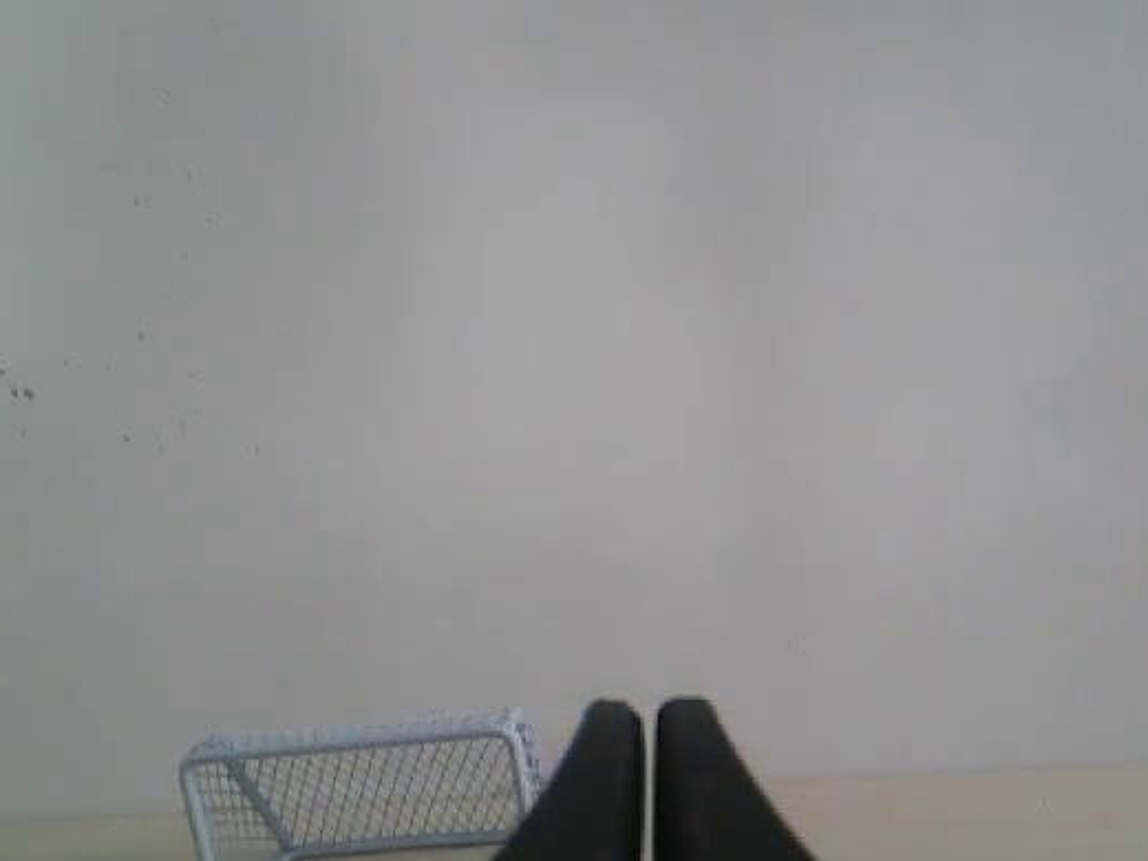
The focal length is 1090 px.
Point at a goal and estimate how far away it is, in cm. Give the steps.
Pixel: (274, 800)
Edge pixels: (194, 845), (537, 762)
Apparent span = sqrt((537 - 194)^2 + (845 - 762)^2) = 353 px
Actual span ≈ 22.2 cm
Depth = focal length * actual span / apparent span = 1090 * 22.2 / 353 = 68.5 cm
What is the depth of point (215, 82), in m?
0.690
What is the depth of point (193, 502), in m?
0.768
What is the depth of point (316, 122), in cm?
68.7
